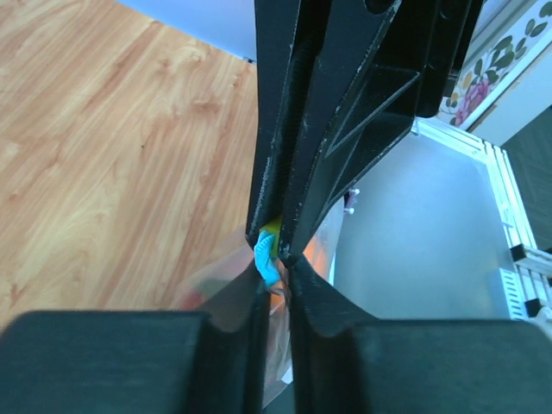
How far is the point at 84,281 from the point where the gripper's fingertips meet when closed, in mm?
295

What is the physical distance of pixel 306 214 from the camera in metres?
0.106

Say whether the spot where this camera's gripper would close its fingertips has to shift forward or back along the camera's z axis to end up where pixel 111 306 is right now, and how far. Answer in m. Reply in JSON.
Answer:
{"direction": "forward", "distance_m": 0.201}

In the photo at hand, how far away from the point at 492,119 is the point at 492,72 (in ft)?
5.382

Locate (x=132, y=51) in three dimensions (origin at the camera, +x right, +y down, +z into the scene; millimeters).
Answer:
(-242, -256, 540)

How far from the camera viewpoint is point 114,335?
32mm

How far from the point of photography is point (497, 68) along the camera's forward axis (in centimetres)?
75.4

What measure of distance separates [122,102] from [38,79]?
0.107 m

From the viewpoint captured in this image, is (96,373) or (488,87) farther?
(488,87)

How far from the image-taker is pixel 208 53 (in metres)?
0.605

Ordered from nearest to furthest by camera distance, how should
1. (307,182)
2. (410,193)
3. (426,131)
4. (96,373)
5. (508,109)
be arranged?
(96,373), (307,182), (410,193), (426,131), (508,109)

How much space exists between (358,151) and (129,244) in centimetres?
33.7

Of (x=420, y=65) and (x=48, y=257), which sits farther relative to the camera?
(x=48, y=257)

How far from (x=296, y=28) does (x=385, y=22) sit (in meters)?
0.023

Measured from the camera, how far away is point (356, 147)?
12.9cm

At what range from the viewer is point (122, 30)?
554 millimetres

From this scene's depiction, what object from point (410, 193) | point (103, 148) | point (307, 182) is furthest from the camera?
point (410, 193)

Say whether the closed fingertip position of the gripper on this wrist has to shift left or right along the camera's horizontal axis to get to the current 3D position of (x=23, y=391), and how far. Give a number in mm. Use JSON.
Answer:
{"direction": "left", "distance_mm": 21}

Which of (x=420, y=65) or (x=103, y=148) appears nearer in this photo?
(x=420, y=65)

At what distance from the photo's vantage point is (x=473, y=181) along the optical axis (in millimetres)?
715

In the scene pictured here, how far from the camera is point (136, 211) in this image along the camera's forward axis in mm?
411

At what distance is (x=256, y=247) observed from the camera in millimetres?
107

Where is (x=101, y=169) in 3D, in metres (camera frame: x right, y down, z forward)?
(-0.227, -0.050, 0.420)

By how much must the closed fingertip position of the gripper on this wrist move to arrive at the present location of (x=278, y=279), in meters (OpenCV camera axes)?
(0.000, 0.002, -0.038)

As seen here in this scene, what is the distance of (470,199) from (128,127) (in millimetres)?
638

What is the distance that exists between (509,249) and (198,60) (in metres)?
0.679

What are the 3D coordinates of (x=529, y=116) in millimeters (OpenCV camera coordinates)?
(1543, -578, 2074)
